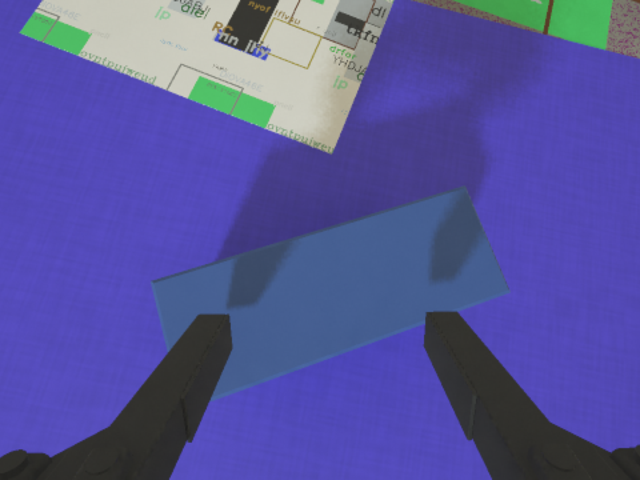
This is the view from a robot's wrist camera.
1. Assess if the surface at (52, 178) is at a larger distance from the camera than the block seen at (336, 287).
Yes.
2. Is the surface at (135, 207) further back in the scene than the surface at (444, 100)?
No.
3. How far does the camera sit from the surface at (258, 338)?
About 12.7 centimeters.
4. i need the depth for the surface at (54, 438)
About 18.0 centimeters.
5. Distance between the block seen at (336, 287) and the surface at (135, 207) please
About 14.1 centimeters.
